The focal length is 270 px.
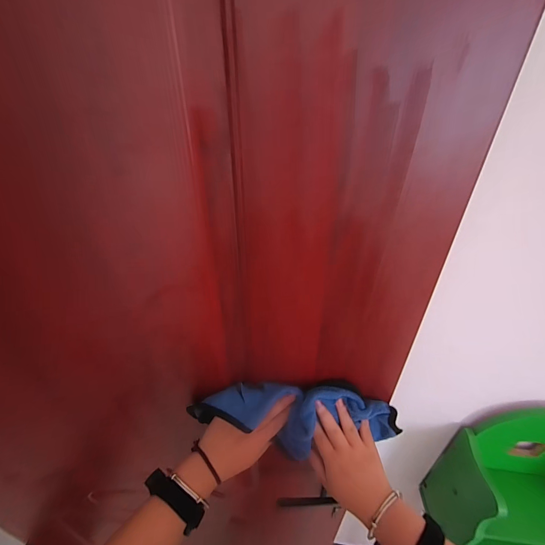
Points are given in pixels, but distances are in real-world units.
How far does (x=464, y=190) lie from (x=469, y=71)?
8.3 cm

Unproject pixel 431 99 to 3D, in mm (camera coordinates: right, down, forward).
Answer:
(112, -122, 190)

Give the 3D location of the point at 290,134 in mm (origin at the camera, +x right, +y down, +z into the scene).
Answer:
(13, -104, 204)

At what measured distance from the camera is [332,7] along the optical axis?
16.3 cm

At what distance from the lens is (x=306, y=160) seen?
0.212m

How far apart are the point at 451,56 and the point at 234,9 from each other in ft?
0.468

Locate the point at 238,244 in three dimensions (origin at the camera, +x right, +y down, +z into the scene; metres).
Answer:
(-0.032, -0.026, 0.256)

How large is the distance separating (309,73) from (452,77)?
0.097 m

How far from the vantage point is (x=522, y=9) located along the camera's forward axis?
164 millimetres

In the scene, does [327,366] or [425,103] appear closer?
[425,103]

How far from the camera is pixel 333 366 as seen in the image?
339 mm

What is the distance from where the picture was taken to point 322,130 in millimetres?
201

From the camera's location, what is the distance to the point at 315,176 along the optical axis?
218 millimetres

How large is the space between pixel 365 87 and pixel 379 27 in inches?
1.21

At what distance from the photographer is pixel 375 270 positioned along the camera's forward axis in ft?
0.867

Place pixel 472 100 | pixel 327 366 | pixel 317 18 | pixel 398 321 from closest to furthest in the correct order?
pixel 317 18
pixel 472 100
pixel 398 321
pixel 327 366

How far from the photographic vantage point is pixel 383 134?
20.2cm

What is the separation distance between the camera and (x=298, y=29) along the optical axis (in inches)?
6.67

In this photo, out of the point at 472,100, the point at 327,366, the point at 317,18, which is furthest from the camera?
the point at 327,366

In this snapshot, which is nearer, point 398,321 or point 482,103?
point 482,103

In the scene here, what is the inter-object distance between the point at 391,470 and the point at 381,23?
56.35 inches

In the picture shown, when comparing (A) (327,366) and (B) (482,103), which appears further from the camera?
(A) (327,366)

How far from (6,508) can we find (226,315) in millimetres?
1484
